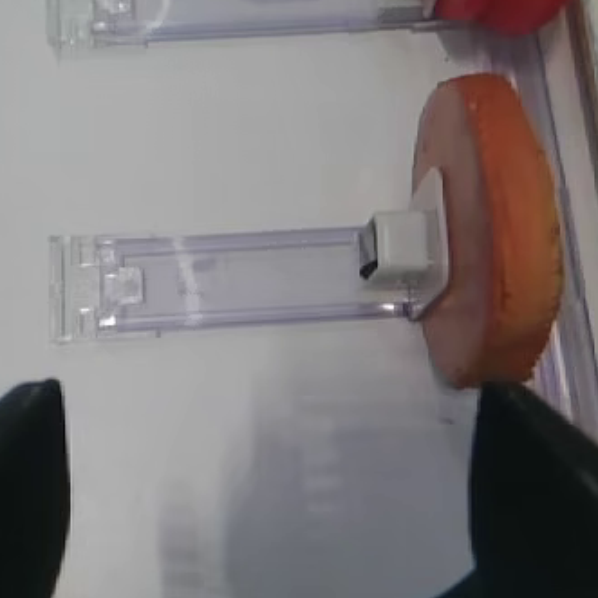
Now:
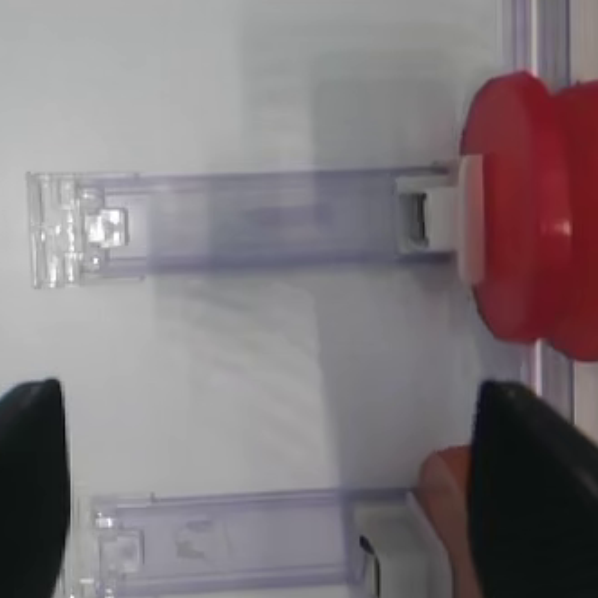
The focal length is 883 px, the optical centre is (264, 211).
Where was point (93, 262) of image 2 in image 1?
[101, 25]
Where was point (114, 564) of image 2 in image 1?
[115, 295]
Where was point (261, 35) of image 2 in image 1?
out of view
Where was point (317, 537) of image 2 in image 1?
[320, 275]
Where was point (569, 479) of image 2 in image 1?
on the gripper
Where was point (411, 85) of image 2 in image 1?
out of view
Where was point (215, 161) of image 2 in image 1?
out of view
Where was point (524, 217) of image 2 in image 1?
out of view
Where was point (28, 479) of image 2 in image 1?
on the gripper
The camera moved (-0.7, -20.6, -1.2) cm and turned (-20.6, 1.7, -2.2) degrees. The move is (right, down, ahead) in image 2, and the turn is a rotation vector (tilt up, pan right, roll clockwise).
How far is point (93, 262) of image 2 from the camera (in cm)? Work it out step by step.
Same point in image 1: (101, 25)
Lens distortion: small
Without the rotation = (101, 25) rotated by (20.6, -1.7, 2.2) degrees = (60, -362)
Disparity in y = -362 − 262 = -624 px
Pixels from centre = -362 − 211 = -573 px
Depth = (focal length × move down − pixels from centre × move ahead) / disparity = (883 × (-20.6) − (-573) × (-1.2)) / (-624) = (-18189.8 − 687.6) / (-624) = -18877.4 / (-624) = 30.3 cm
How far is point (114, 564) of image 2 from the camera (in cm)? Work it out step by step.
Same point in image 1: (115, 295)
Lens distortion: small
Without the rotation = (115, 295) rotated by (20.6, -1.7, 2.2) degrees = (85, -35)
Disparity in y = -35 − 564 = -599 px
Pixels from centre = -35 − 211 = -246 px
Depth = (focal length × move down − pixels from centre × move ahead) / disparity = (883 × (-20.6) − (-246) × (-1.2)) / (-599) = (-18189.8 − 295.2) / (-599) = -18485 / (-599) = 30.9 cm
